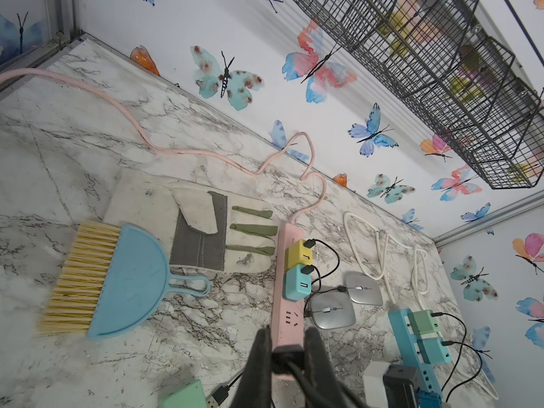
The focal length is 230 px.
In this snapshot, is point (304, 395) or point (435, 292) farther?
point (435, 292)

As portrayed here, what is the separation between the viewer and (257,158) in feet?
1.70

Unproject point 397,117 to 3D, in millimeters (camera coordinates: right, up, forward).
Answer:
(300, 191, 535)

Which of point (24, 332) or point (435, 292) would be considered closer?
point (24, 332)

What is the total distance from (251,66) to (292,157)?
226mm

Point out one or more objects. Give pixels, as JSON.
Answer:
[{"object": "cable", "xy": [284, 358]}]

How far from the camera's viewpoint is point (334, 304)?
0.41 m

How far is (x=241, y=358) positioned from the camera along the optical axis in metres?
0.31

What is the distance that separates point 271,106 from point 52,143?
1.265ft

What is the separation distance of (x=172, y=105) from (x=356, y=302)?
1.708 feet

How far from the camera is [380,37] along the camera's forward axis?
39.7 centimetres

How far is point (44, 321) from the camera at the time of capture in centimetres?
22.6

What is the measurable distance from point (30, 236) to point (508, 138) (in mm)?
863

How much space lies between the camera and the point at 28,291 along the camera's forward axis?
9.20 inches

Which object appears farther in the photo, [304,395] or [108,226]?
[108,226]

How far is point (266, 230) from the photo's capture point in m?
0.42

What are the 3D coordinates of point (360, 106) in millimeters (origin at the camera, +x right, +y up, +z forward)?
(204, 208, 521)

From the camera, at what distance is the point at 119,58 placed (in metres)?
0.44
